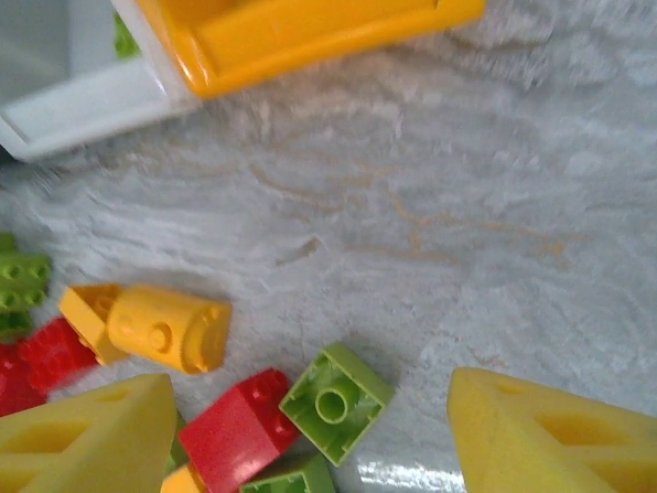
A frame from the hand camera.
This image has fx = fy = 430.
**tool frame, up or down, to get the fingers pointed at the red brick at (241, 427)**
Down.

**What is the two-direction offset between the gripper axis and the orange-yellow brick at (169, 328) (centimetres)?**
Left: 6.1 cm / down: 4.8 cm.

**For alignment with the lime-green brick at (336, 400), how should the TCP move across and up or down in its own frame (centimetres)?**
Right: 1.1 cm / down: 6.3 cm.

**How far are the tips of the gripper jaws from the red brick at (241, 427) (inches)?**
About 3.6 in.

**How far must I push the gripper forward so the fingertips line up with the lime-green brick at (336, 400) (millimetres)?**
About 56 mm.

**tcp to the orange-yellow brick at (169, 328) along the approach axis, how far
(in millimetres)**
About 83 mm.

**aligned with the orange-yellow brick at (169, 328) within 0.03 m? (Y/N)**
N.

